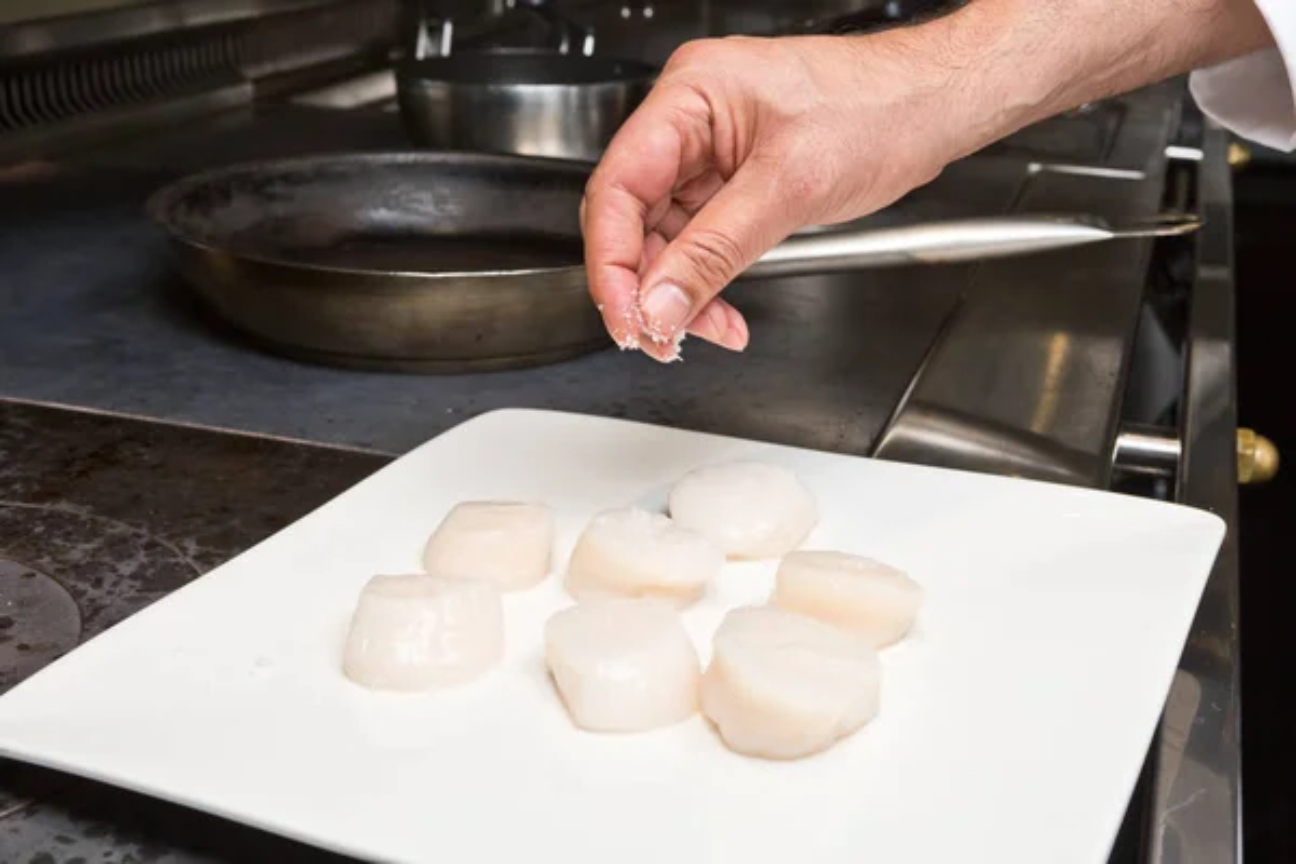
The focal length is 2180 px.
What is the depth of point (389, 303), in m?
0.869
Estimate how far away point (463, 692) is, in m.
0.668
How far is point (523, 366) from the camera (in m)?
0.927
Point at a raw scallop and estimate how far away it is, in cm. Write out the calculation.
Position in the image: (787, 683)
Opposite edges: (703, 677), (878, 690)
Apparent size = sqrt((878 - 703)^2 + (690 - 677)^2) = 175 px
True size ≈ 5.2 cm
Distance from the camera = focal length * true size / apparent size = 2180 * 5.2 / 175 = 64.8 cm
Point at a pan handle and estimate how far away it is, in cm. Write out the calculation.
Position in the image: (949, 240)
Opposite edges: (746, 275), (1199, 223)
Apparent size = sqrt((1199 - 746)^2 + (275 - 223)^2) = 456 px
True size ≈ 17.9 cm
Distance from the camera = focal length * true size / apparent size = 2180 * 17.9 / 456 = 85.6 cm
